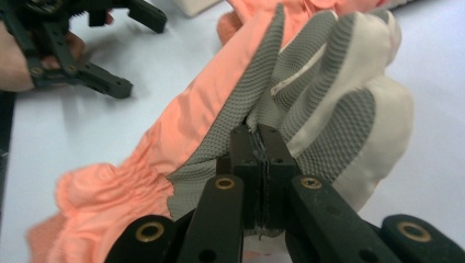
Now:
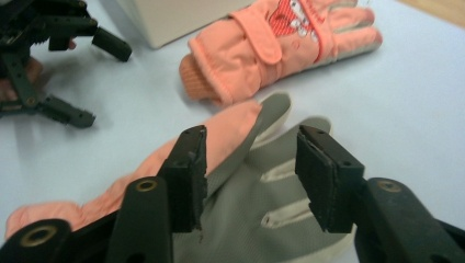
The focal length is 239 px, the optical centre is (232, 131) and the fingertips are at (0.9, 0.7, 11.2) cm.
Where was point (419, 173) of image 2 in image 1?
out of view
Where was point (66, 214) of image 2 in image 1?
[104, 172]
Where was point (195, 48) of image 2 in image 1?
[233, 0]
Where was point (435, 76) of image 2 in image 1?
out of view
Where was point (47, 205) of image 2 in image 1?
[87, 168]
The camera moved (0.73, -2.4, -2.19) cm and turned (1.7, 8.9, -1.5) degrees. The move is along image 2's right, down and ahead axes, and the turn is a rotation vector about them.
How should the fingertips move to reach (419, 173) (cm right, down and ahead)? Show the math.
Same point in image 1: out of view, so can't triangulate
Estimated depth: about 17.3 cm
Right of the camera: about 13.7 cm
Down from the camera: about 3.1 cm
Offset = (right, down, depth) - fingertips = (13.7, 3.1, 17.3) - (0.9, 0.7, 11.2) = (12.8, 2.4, 6.1) cm
If I closed now, would that point be between the fingertips? no
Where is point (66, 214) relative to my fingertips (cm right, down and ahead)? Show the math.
Same point in image 1: (104, 172)
Lens distortion: small
With the camera's turn undone = (104, 172) rotated by (-1.7, -8.9, 1.5) degrees = (49, 180)
Shift in y = 180 - 214 = -34 px
Pixels from centre = 180 - 131 = 49 px
Depth = (focal length * move down - pixels from centre * move ahead) / shift = (239 * (-2.4) - 49 * (-2.19)) / (-34) = (-573.6 - (-107.31)) / (-34) = -466.29 / (-34) = 13.7 cm
Right of the camera = (x - centre x) * depth / focal length = (66 - 232) * 13.7 / 239 = -9.5 cm
Down from the camera = (y - centre y) * depth / focal length = (214 - 131) * 13.7 / 239 = 4.8 cm
Offset = (right, down, depth) - fingertips = (-9.5, 4.8, 13.7) - (0.9, 0.7, 11.2) = (-10.4, 4.1, 2.5) cm
If I closed now, would that point be between the fingertips? no
